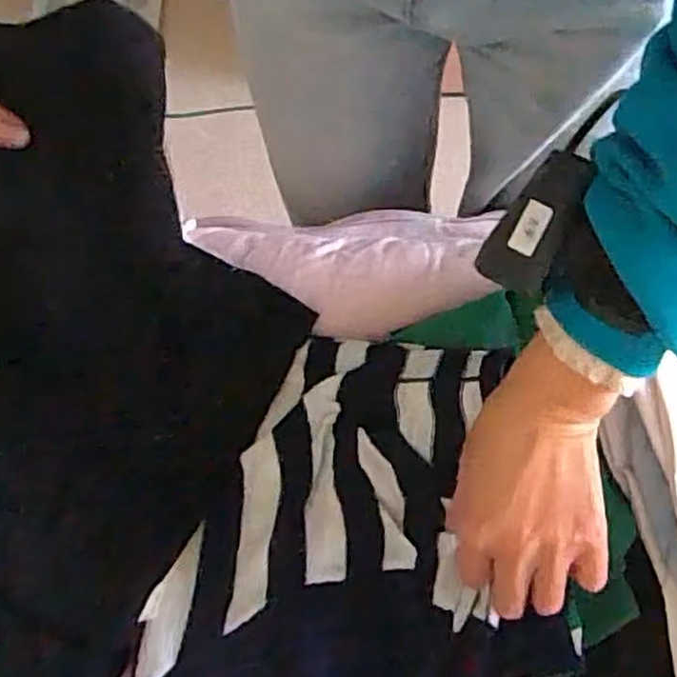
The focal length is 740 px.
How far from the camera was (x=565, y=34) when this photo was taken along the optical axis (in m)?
0.422

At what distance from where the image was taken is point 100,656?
1.567 feet

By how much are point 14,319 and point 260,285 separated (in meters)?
0.147

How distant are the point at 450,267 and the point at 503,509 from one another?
0.192m

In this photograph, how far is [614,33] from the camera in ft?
1.350

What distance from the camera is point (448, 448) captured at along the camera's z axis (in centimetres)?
44.1

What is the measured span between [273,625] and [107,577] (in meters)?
0.105

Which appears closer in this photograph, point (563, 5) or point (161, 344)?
point (563, 5)

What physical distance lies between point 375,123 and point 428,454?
272mm

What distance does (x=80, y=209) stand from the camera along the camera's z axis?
18.84 inches

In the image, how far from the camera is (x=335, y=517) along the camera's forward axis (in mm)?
466

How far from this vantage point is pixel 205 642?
0.468m

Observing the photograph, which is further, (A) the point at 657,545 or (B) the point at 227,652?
(B) the point at 227,652

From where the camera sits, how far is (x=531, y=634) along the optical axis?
401 mm

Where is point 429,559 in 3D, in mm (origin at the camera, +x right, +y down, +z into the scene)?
(56, 122, 432)

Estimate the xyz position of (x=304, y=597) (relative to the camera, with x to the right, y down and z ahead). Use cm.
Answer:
(-1.4, 14.5, 45.5)

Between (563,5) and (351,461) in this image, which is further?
(351,461)

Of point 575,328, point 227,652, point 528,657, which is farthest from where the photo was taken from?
point 227,652

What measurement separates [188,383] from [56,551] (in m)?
0.117

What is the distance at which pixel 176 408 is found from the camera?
1.676 ft

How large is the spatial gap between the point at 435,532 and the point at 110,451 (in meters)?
0.205

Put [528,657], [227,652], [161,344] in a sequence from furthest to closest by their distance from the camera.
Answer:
[161,344] → [227,652] → [528,657]

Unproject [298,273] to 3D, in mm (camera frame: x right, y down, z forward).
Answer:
(-23, -47, 525)
